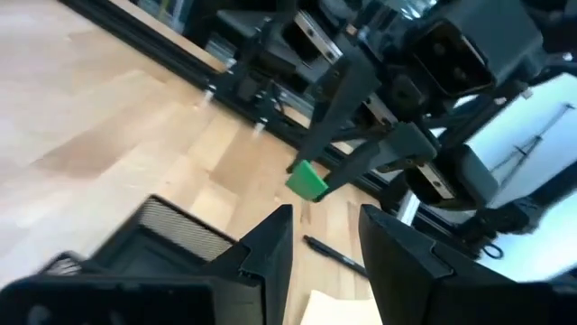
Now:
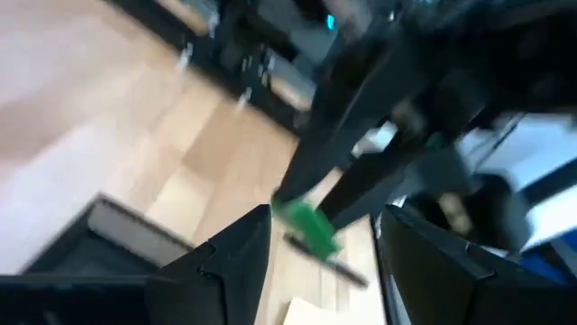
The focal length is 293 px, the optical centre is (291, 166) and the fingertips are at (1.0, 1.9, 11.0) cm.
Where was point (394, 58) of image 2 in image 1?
[356, 71]
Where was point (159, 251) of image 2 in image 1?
[198, 241]
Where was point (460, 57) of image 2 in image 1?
[403, 66]
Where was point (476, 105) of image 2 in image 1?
[422, 96]
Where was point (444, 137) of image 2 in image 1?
[406, 121]
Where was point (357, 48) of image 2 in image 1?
[331, 68]
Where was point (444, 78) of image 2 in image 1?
[395, 79]
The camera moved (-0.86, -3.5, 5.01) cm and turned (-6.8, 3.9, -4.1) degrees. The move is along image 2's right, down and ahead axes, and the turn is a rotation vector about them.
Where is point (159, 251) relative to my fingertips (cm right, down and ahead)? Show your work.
Match in image 1: (198, 241)
Lens distortion: small
Without the rotation = (198, 241) rotated by (6.8, -3.9, 4.1) degrees = (174, 199)
Parallax in y = 199 - 251 = -52 px
Pixels from centre = 199 - 166 = 33 px
Depth = (focal length * move down - pixels from centre * move ahead) / parallax = (293 * (-3.5) - 33 * 5.01) / (-52) = (-1025.5 - 165.33) / (-52) = -1190.83 / (-52) = 22.9 cm
Right of the camera = (x - centre x) * depth / focal length = (159 - 291) * 22.9 / 293 = -10.3 cm
Down from the camera = (y - centre y) * depth / focal length = (251 - 166) * 22.9 / 293 = 6.6 cm
Offset = (right, down, depth) - fingertips = (-10.3, 6.6, 22.9) - (1.0, 1.9, 11.0) = (-11.3, 4.7, 11.9) cm
Between the fingers? no
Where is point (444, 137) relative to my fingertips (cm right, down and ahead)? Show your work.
Match in image 1: (406, 121)
Lens distortion: small
Without the rotation = (406, 121) rotated by (6.8, -3.9, 4.1) degrees = (390, 94)
Parallax in x = 390 - 444 = -54 px
Pixels from centre = 390 - 291 = 99 px
Depth = (focal length * move right - pixels from centre * move ahead) / parallax = (293 * (-0.86) - 99 * 5.01) / (-54) = (-251.98 - 495.99) / (-54) = -747.97 / (-54) = 13.9 cm
Right of the camera = (x - centre x) * depth / focal length = (444 - 291) * 13.9 / 293 = 7.3 cm
Down from the camera = (y - centre y) * depth / focal length = (137 - 166) * 13.9 / 293 = -1.4 cm
Offset = (right, down, depth) - fingertips = (7.3, -1.4, 13.9) - (1.0, 1.9, 11.0) = (6.3, -3.3, 2.9) cm
Between the fingers? no
